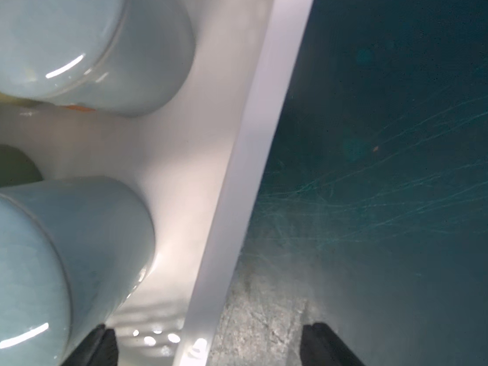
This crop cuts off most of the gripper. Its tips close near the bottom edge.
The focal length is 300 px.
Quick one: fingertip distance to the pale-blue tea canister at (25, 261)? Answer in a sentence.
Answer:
The distance from the fingertips to the pale-blue tea canister at (25, 261) is 6.6 centimeters.
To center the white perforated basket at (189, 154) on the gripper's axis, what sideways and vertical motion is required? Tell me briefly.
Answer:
Move 0.9 centimeters left and 2.4 centimeters up.
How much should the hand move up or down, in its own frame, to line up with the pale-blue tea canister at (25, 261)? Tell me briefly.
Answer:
Go 2.2 centimeters up.
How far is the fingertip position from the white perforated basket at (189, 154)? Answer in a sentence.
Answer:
Right now, the white perforated basket at (189, 154) is 10.2 centimeters from the gripper tips.
